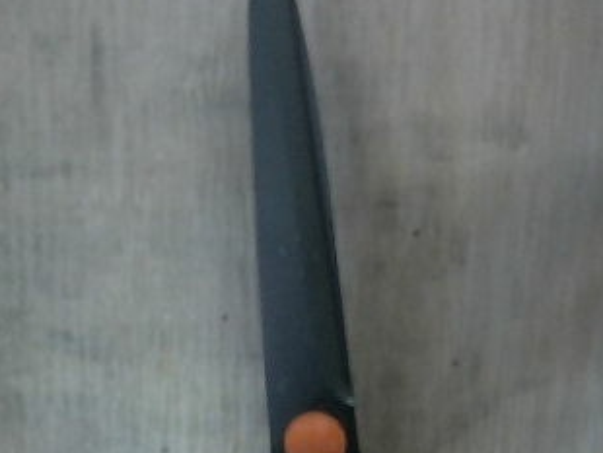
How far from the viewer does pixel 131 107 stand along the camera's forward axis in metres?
0.148

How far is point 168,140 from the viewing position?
148mm

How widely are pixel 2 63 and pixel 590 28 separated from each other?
0.095m

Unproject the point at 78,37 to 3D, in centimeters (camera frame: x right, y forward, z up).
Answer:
(-3.6, 14.7, 3.0)

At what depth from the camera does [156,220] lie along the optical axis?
5.88 inches

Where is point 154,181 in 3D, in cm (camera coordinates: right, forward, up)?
(-2.4, 14.9, 0.7)

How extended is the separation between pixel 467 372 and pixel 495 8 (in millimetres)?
60

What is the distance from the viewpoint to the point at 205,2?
0.148 metres

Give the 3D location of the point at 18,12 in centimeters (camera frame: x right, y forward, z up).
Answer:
(-4.5, 14.6, 3.4)

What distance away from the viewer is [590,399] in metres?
0.159

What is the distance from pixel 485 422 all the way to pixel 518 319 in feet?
0.062

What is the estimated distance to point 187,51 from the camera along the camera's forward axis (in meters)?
0.148

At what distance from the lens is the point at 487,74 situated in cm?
15.1

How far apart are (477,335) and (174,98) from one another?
65 millimetres

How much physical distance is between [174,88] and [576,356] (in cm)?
8.2

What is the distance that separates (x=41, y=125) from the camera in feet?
0.482

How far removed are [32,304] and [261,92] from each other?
0.052m

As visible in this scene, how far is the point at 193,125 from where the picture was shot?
0.488 ft
